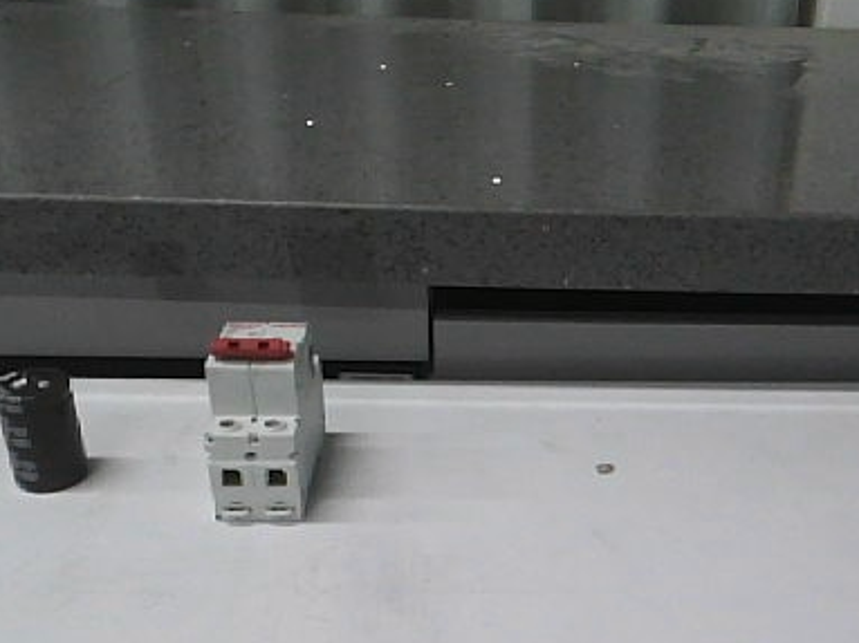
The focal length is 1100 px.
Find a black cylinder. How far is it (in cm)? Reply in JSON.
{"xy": [45, 453], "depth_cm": 46.7}
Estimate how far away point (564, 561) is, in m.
0.443
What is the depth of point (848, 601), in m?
0.424
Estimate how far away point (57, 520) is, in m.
0.457
